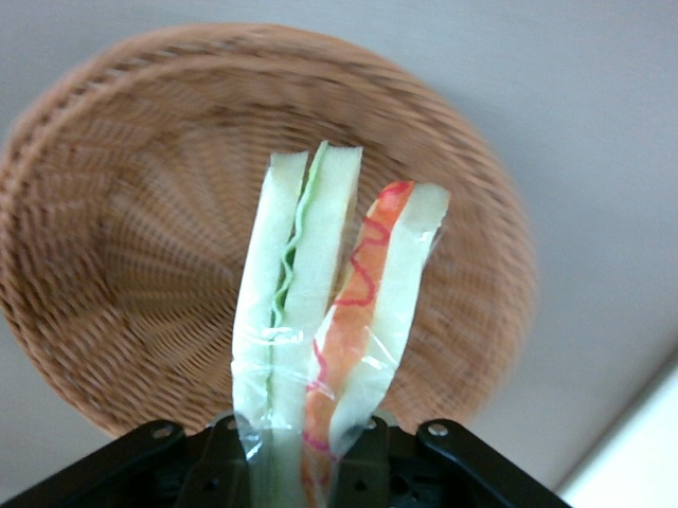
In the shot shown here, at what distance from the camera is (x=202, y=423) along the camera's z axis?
238 millimetres

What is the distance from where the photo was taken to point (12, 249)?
0.154 meters

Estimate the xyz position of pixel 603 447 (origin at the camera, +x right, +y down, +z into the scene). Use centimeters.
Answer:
(17.7, 12.7, 27.6)

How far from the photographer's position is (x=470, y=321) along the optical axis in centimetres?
20.7

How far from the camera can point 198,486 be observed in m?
0.086

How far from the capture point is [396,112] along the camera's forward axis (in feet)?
0.498

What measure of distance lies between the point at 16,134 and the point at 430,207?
0.417ft

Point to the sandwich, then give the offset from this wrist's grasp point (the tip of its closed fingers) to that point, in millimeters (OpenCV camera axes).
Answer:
(318,275), offset (6, -48, -60)

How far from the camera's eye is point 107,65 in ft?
0.400

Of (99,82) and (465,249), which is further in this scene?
(465,249)

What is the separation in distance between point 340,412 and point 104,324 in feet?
0.505

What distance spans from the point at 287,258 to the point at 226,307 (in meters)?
0.119

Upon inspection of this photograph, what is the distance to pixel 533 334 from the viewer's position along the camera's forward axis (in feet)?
0.728

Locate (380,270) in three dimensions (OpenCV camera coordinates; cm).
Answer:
(1.0, 0.3, 10.3)

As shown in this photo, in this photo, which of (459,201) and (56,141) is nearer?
(56,141)

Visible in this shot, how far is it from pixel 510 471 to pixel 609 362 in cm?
17.3

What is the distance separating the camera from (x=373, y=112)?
0.153 m

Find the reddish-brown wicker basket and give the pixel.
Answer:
(127, 212)

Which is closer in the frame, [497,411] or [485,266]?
[485,266]
